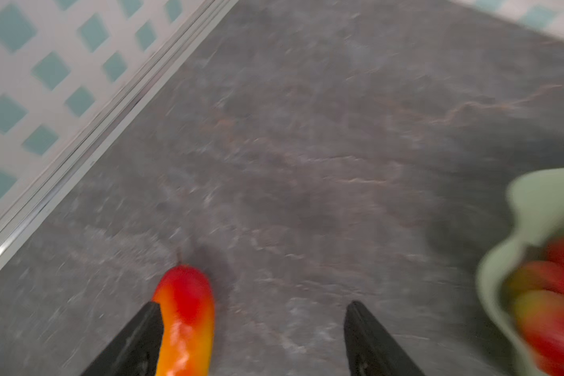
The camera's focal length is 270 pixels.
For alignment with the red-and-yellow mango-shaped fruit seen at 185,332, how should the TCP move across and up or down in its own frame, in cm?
4.2 centimetres left, 8.5 centimetres down
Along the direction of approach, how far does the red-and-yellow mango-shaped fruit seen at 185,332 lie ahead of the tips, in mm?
52 millimetres
